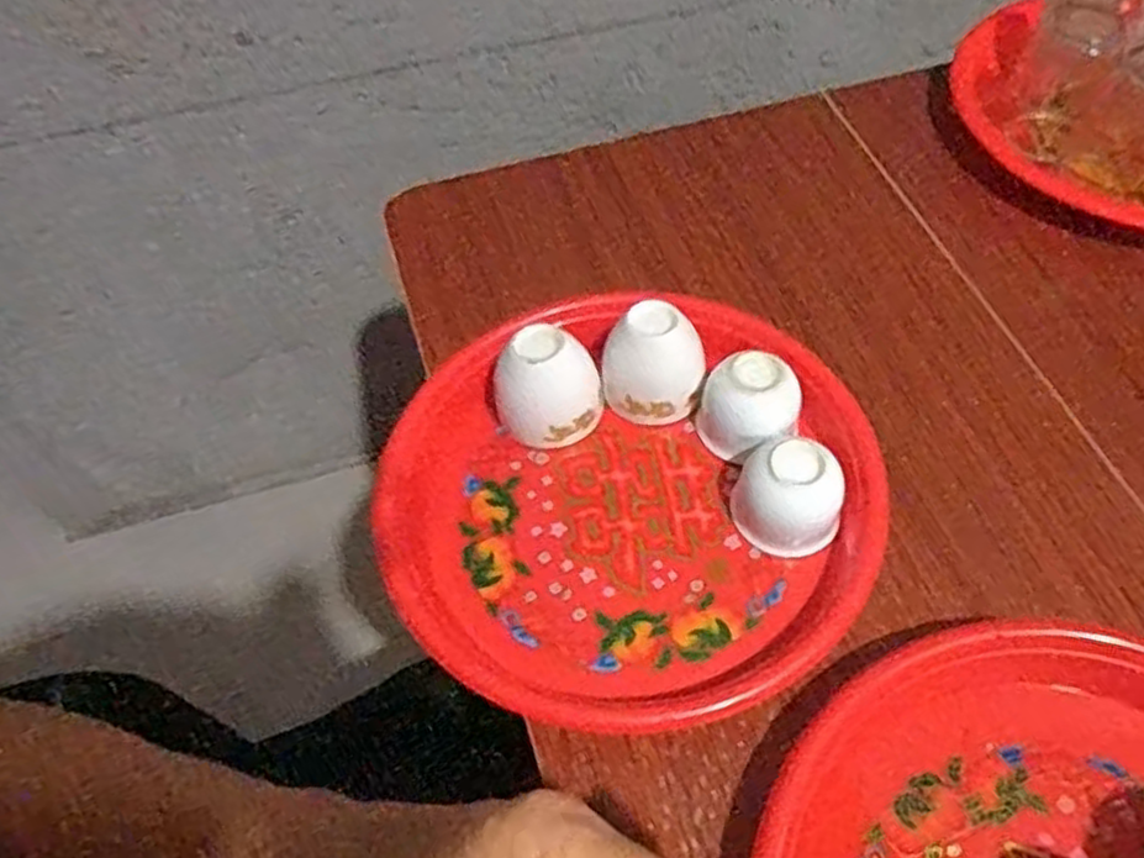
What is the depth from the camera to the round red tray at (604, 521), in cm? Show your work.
Edge pixels: (371, 512), (888, 512)
Physical size across the line of sight ≈ 25.8 cm
Size in the image = 888 - 371 = 517 px
Focal length ≈ 880 px
Distance = focal length · physical size / size in the image = 880 · 25.8 / 517 = 43.9 cm
